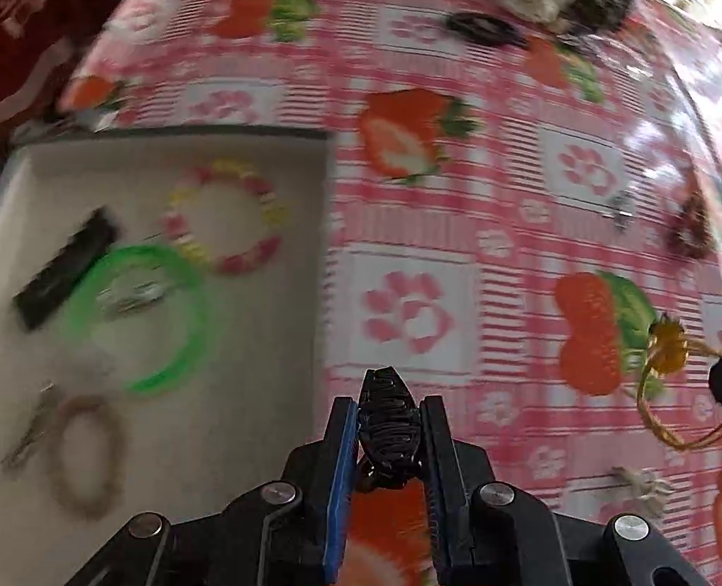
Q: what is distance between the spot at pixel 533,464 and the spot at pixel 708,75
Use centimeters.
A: 54.1 cm
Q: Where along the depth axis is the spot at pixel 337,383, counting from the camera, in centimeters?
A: 21.1 cm
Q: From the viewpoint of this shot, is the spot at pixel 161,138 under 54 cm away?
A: yes
